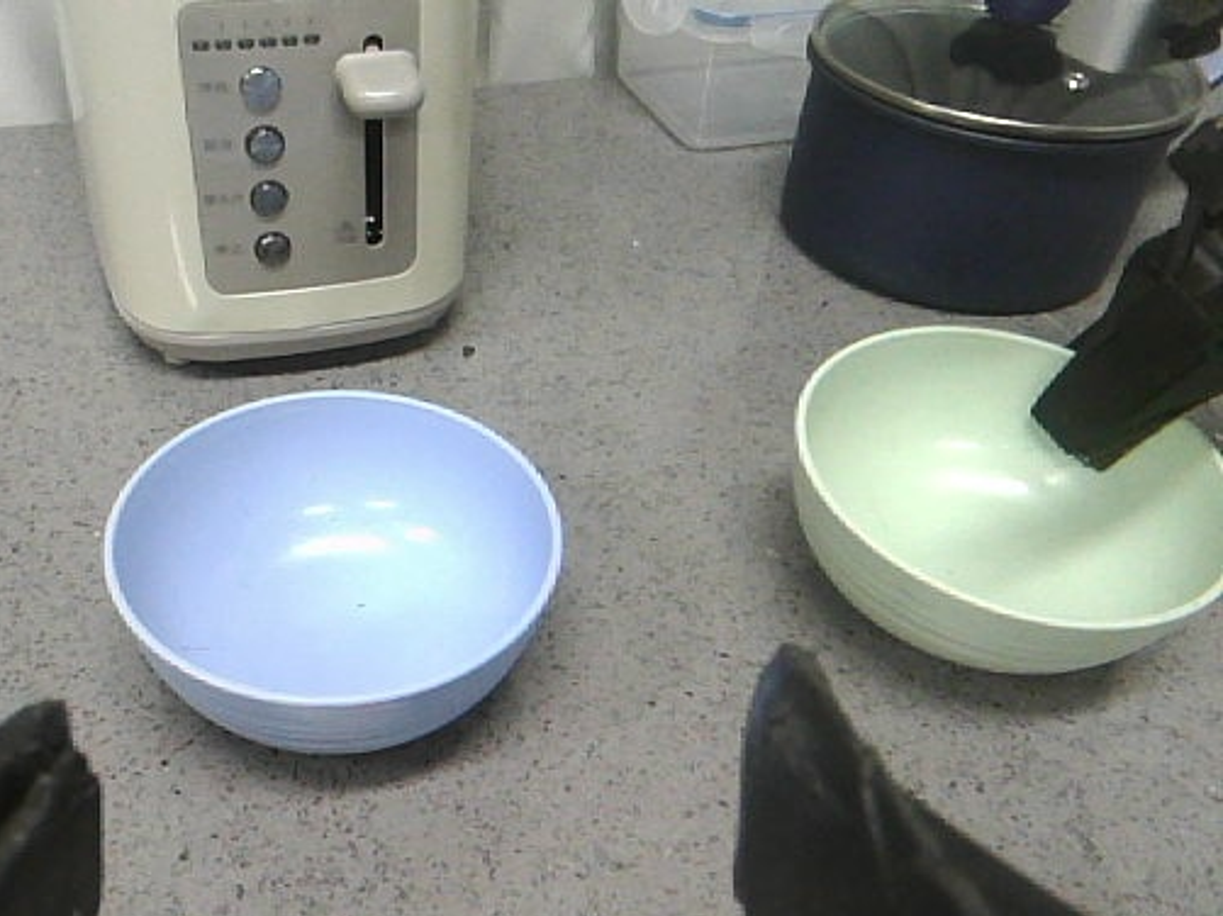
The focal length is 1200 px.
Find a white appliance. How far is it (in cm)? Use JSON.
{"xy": [278, 144], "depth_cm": 42.7}
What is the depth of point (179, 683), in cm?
32.2
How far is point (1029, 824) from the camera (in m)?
0.35
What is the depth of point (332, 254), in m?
0.47
